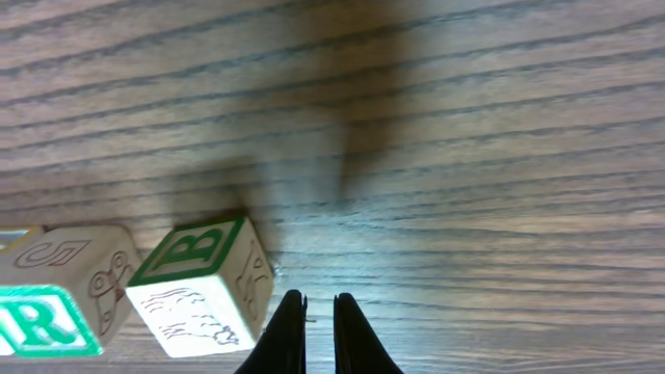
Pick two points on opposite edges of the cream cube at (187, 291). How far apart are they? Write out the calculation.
Physical size ≈ 4.4 cm
Edge pixels: (131, 300), (272, 279)
Size in pixels = √((272 - 131)² + (300 - 279)²) = 143 px
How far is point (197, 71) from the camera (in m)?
0.095
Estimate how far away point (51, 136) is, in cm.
10.5
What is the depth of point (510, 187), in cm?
10.7
